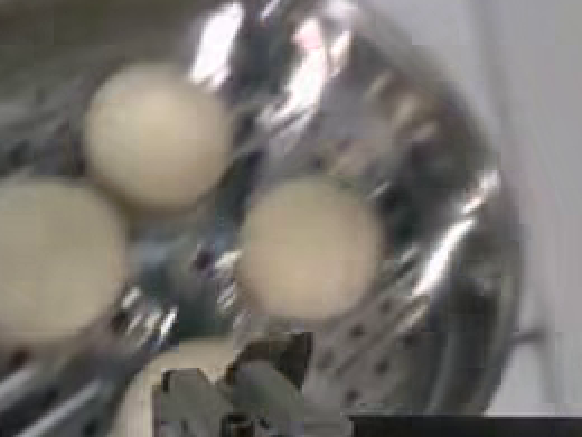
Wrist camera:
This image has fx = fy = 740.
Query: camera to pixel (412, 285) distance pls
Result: 39.9 cm.
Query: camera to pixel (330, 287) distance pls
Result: 36.8 cm.
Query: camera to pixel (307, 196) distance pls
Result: 37.7 cm.
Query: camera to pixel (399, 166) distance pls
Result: 42.9 cm.
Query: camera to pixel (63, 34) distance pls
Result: 42.3 cm.
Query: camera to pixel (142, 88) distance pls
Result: 38.6 cm.
